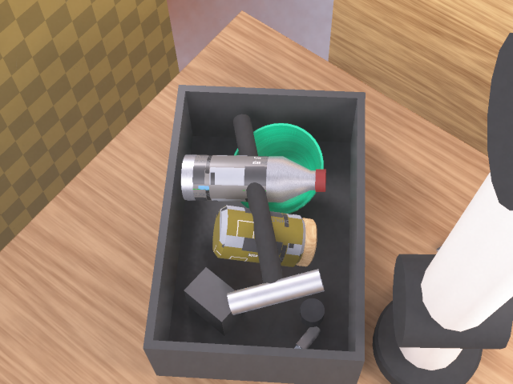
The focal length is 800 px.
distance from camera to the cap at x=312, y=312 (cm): 104.4
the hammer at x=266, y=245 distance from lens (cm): 96.7
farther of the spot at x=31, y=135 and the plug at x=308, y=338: spot at x=31, y=135
